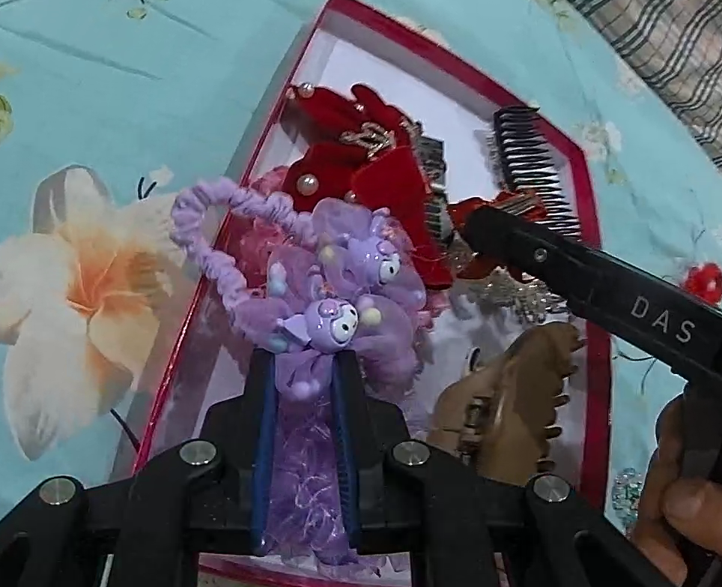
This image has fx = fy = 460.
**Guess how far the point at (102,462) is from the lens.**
Roughly 12.3 cm.

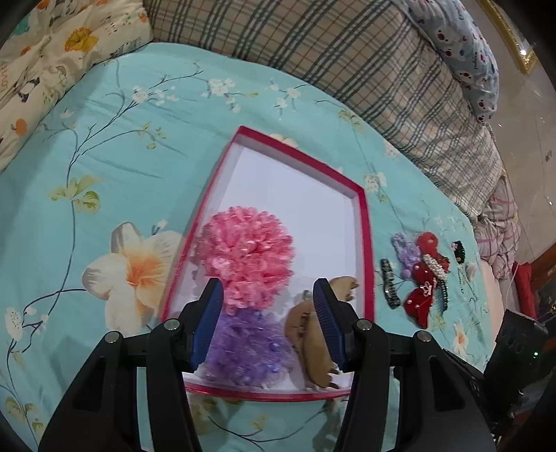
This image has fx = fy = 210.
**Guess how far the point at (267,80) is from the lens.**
Roughly 32.8 cm.

